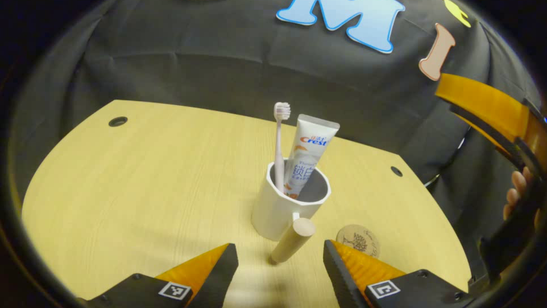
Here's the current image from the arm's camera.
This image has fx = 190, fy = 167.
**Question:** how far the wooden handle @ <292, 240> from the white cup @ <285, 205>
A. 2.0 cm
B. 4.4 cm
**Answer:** B

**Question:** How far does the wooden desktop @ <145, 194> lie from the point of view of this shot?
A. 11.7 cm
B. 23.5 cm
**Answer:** B

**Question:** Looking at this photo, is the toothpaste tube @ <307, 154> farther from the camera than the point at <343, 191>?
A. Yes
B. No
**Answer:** B

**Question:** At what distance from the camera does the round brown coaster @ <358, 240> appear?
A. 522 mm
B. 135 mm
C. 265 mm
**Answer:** C

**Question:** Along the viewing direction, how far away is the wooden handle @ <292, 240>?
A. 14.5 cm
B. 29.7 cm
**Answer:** A

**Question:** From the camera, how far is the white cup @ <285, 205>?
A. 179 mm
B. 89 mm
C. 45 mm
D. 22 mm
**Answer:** A

